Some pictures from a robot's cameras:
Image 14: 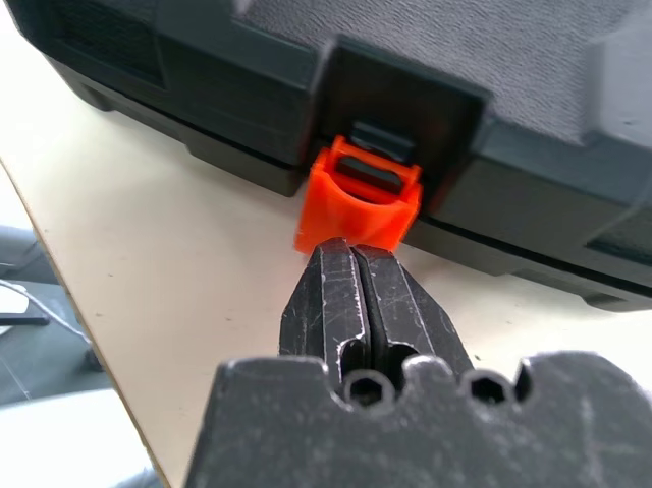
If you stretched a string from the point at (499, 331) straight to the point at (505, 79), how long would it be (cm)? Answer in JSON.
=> {"answer_cm": 8.1}
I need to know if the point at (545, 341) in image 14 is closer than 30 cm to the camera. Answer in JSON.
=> {"answer": true}
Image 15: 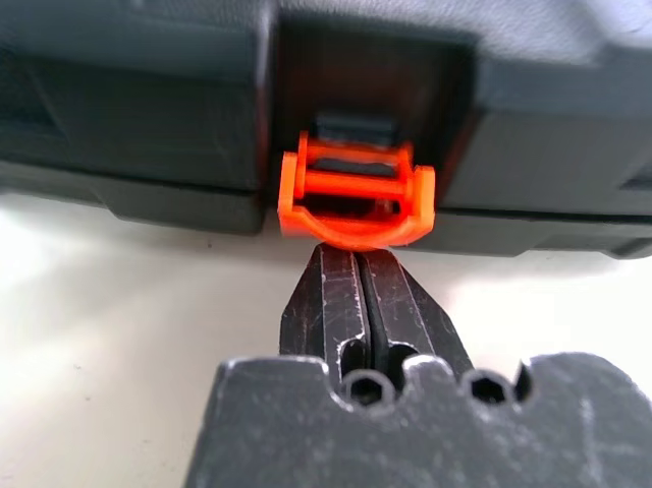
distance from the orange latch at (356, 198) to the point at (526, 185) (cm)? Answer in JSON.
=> {"answer_cm": 3.2}
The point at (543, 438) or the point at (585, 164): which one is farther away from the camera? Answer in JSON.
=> {"answer": "point at (585, 164)"}
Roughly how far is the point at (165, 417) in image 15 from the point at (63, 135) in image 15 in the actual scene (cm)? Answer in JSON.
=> {"answer_cm": 6.3}
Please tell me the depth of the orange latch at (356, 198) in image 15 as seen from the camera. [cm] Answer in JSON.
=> {"answer_cm": 7.8}
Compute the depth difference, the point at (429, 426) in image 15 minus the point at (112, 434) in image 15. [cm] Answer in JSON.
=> {"answer_cm": -4.3}
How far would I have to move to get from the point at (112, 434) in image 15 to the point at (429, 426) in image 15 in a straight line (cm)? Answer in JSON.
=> {"answer_cm": 7.6}
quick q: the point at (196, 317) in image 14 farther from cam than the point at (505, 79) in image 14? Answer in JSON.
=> {"answer": true}
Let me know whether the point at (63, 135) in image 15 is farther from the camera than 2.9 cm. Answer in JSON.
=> {"answer": true}
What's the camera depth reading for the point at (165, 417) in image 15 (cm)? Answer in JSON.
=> {"answer_cm": 9.0}
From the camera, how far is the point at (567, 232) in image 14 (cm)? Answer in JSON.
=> {"answer_cm": 8.9}
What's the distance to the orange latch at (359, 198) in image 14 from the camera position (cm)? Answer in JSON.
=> {"answer_cm": 9.3}
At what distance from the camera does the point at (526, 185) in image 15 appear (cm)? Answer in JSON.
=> {"answer_cm": 7.5}
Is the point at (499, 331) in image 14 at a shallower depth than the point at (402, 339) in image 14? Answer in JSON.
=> {"answer": false}
